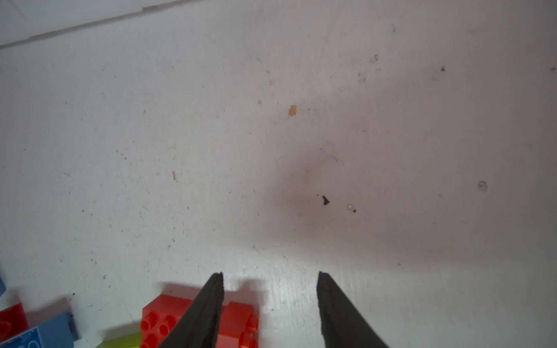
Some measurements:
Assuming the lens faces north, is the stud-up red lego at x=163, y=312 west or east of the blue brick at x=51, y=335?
east
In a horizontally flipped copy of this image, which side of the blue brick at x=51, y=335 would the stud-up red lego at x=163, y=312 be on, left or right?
left
